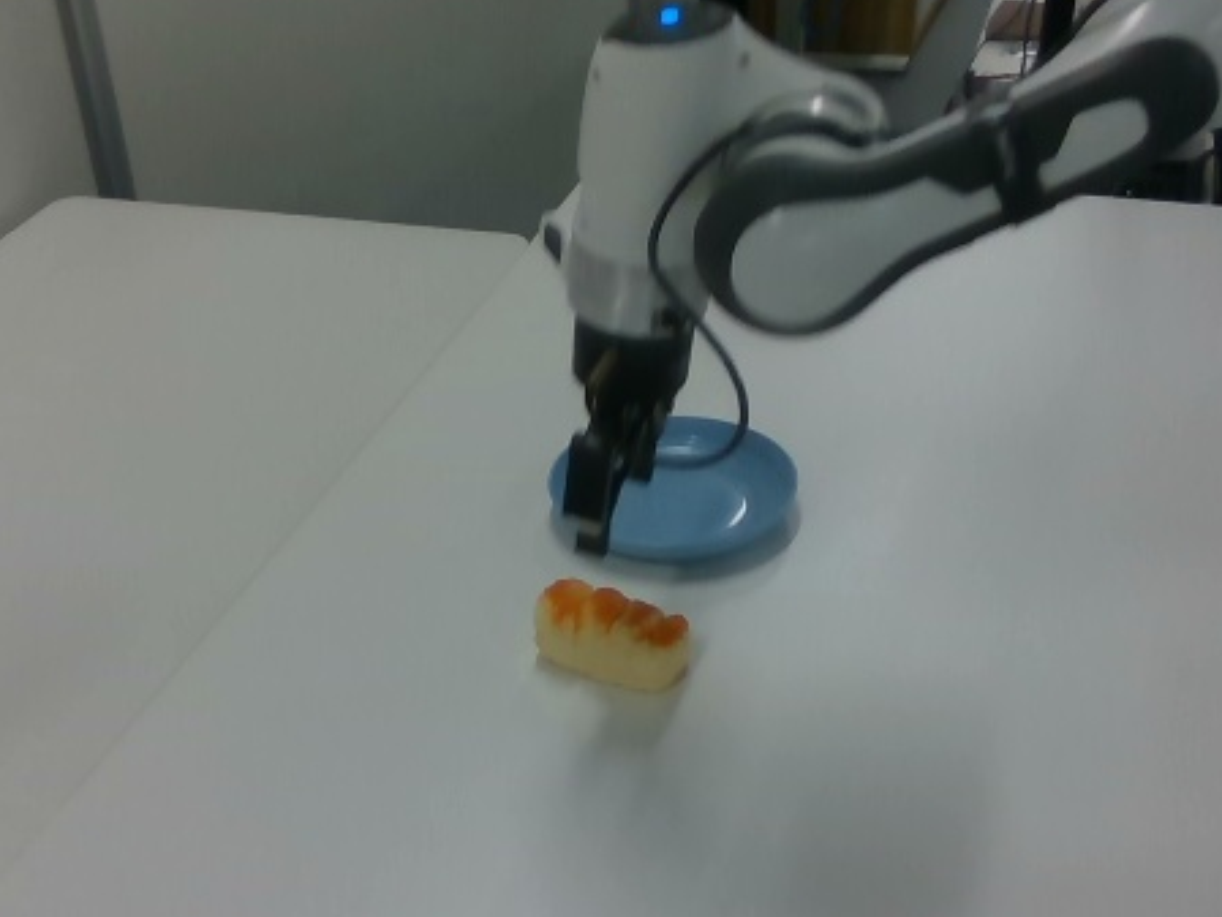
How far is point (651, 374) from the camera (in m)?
1.01
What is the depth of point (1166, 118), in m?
0.79
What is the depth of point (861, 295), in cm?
85.2
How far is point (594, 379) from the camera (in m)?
1.02
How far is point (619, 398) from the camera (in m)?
1.02
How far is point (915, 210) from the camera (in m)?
0.82
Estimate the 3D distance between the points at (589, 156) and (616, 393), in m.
0.15
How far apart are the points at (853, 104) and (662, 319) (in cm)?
16.1
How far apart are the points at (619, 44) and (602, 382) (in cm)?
20.9
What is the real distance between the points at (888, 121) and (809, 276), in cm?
14.3
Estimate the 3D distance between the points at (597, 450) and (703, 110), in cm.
21.4
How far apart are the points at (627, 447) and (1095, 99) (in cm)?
36.0
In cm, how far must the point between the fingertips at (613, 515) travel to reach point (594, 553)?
5.7
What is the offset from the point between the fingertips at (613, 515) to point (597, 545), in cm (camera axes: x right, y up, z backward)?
-1.4, -2.2, 5.1
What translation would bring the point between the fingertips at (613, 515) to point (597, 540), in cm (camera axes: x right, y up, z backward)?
-1.5, -1.9, 5.5
